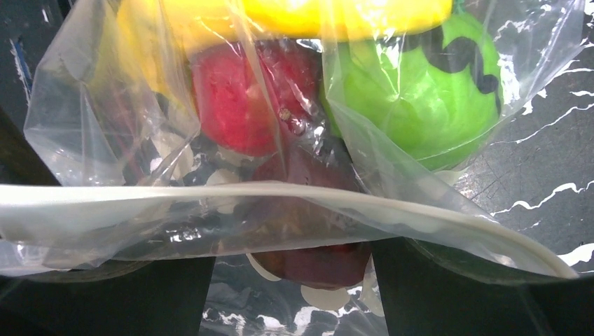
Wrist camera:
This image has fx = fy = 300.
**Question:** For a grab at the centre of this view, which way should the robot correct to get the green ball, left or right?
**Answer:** Right.

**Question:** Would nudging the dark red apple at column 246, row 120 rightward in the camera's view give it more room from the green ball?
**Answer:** No.

